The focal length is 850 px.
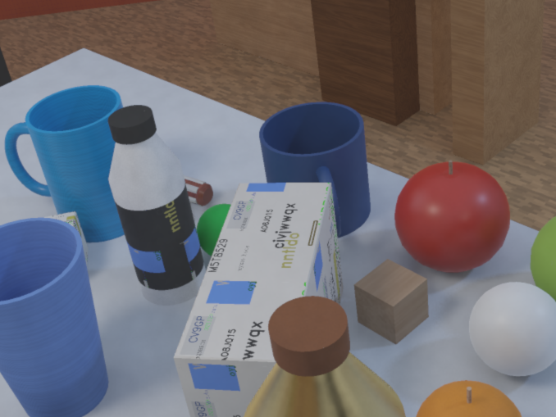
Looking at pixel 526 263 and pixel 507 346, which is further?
pixel 526 263

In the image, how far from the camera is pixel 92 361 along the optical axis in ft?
1.750

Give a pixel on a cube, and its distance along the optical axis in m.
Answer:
[391, 301], 0.547 m

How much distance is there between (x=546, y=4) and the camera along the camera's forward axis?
8.710ft

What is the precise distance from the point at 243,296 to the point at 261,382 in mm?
53

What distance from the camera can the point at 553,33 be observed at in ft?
8.166

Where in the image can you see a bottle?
[154, 209]

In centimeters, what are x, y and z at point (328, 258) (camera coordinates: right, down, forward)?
(3.3, 3.2, 55.0)

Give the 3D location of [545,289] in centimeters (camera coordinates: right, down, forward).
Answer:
(17.1, 5.2, 54.4)

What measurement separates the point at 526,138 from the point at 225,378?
1.746m

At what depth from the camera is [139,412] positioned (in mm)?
544

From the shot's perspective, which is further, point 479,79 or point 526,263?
point 479,79

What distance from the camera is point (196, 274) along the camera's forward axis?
622mm

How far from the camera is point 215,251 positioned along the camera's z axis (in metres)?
0.515

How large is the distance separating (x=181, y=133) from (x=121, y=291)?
0.754 ft

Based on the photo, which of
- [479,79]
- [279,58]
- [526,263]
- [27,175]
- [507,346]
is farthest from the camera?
[279,58]

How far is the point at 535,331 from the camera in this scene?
49.3cm

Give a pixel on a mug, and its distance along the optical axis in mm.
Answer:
(73, 156), 651 mm

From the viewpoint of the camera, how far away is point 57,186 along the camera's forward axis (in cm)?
67.4

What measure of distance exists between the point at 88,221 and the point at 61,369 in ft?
0.642
